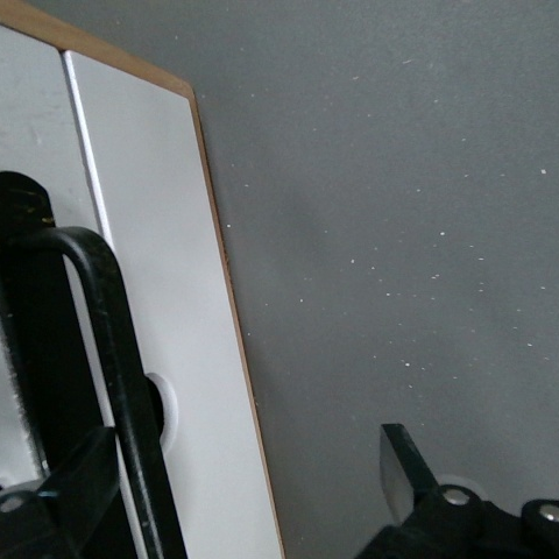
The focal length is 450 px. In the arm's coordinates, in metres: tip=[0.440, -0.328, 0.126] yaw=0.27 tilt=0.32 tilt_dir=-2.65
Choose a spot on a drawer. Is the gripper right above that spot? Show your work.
Drawer: pixel (153, 315)
Going straight down, the gripper lands at: (328, 347)
Offset right in the image ≈ -0.059 m
Offset up in the image ≈ 0.042 m
Image right, in the arm's axes = (cos(yaw), sin(yaw)) = (cos(0.27), sin(0.27)) = (0.964, 0.267)
Image up, in the arm's axes = (-sin(yaw), cos(yaw)) = (-0.267, 0.964)
Move = offset right · image right + offset up · image up = -0.059 · (0.964, 0.267) + 0.042 · (-0.267, 0.964) = (-0.068, 0.025) m
Target = tip + move = (0.440, -0.328) + (-0.068, 0.025) = (0.372, -0.303) m
Length of the move = √((-0.068)² + 0.025²) = 0.072 m
Lined up (within 0.02 m)? 0.072 ≥ 0.02, so no
